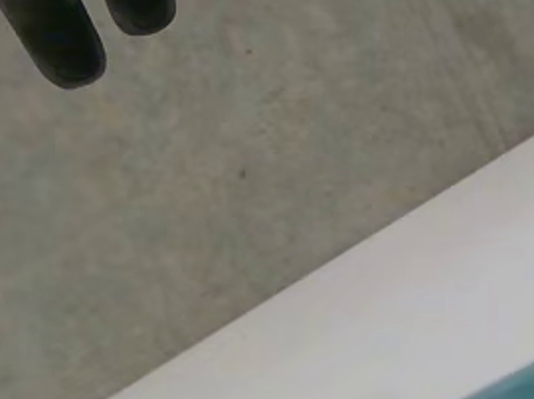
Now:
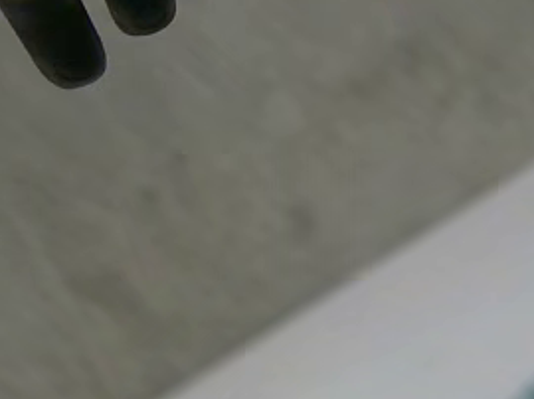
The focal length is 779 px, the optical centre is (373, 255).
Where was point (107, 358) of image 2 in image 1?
[486, 96]
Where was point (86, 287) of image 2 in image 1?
[469, 28]
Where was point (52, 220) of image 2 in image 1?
out of view
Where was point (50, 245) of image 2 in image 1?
out of view
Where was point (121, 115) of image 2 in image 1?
out of view
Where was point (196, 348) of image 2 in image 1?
out of view
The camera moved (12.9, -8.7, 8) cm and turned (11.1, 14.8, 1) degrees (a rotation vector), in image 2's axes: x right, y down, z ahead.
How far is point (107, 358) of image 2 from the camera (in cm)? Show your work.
In image 1: (486, 96)
Lens distortion: small
With the camera's turn undone = (486, 96) rotated by (-11.1, -14.8, -1) degrees = (281, 250)
Parallax in x = 281 - 107 = 174 px
Pixels from centre = 281 - 373 = -92 px
Depth = (focal length * move right - pixels from centre * move ahead) / parallax = (779 * 12.9 - (-92) * 8) / 174 = (10049.1 - (-736)) / 174 = 10785.1 / 174 = 62.0 cm
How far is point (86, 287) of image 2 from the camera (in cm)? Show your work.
In image 1: (469, 28)
Lens distortion: small
With the camera's turn undone = (469, 28) rotated by (-11.1, -14.8, -1) degrees = (264, 185)
Parallax in x = 264 - 86 = 178 px
Pixels from centre = 264 - 373 = -109 px
Depth = (focal length * move right - pixels from centre * move ahead) / parallax = (779 * 12.9 - (-109) * 8) / 178 = (10049.1 - (-872)) / 178 = 10921.1 / 178 = 61.4 cm
